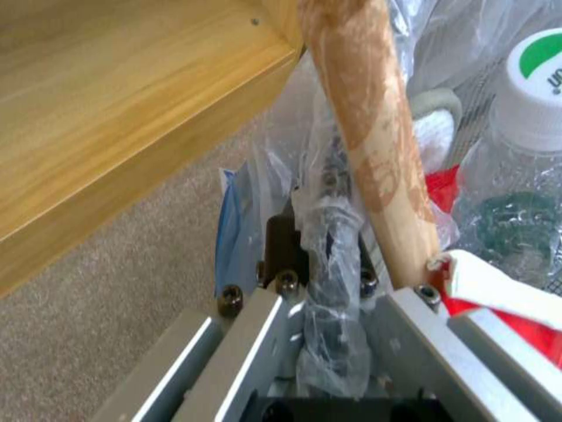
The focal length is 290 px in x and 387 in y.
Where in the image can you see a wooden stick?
[375,147]

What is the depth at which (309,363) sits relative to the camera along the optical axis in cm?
9.5

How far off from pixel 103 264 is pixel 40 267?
71mm

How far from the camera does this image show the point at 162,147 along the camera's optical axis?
0.389m

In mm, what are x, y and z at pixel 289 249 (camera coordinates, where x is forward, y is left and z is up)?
(111, -4, -10)

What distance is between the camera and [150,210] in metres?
0.431

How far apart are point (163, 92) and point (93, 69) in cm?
8.9

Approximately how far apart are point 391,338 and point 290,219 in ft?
0.169

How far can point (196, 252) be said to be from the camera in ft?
1.411

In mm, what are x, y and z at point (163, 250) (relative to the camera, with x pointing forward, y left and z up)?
(418, 171, -41)

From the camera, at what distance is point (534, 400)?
0.061 meters

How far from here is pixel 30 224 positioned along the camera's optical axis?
30.6 centimetres

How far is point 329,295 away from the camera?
0.318 ft

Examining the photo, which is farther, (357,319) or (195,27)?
(195,27)

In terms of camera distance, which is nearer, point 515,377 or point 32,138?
point 515,377

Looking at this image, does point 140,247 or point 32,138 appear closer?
point 32,138

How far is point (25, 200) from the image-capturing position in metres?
0.308
